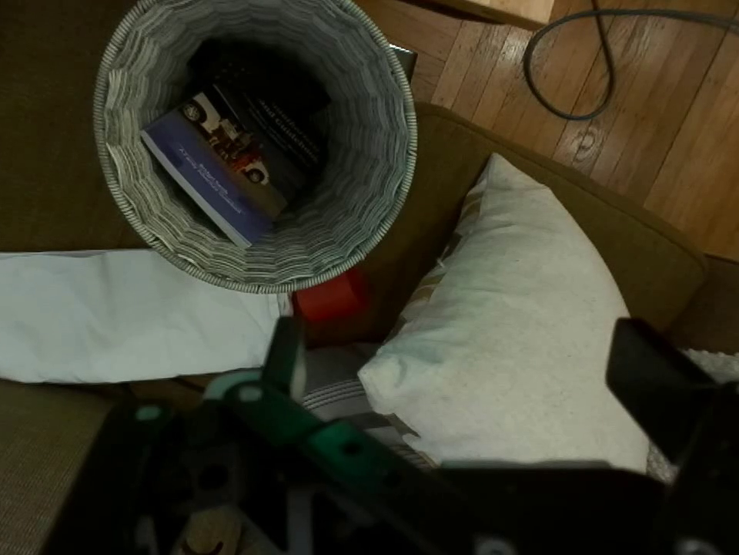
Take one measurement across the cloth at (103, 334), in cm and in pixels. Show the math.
Real span ≈ 18.2 cm
Edges: (103, 382), (104, 252)
Span in pixels = sqrt((104 - 103)^2 + (382 - 252)^2) = 130 px
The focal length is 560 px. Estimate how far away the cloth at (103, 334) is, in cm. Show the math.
Depth = focal length * real span / span in pixels = 560 * 18.2 / 130 = 78.4 cm
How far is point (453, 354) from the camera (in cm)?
54.0
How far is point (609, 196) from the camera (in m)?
0.831
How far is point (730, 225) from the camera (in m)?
1.393
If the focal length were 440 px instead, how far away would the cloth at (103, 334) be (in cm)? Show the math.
Depth = focal length * real span / span in pixels = 440 * 18.2 / 130 = 61.6 cm
